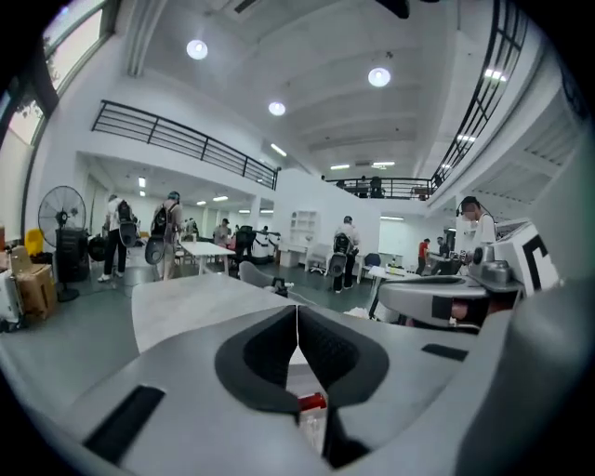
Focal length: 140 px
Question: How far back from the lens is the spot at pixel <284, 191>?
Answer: The spot at pixel <284, 191> is at a depth of 531.8 centimeters.

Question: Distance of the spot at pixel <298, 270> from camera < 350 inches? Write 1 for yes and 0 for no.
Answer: 1

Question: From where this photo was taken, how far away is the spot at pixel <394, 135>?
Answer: The depth of the spot at pixel <394, 135> is 450.3 centimeters.

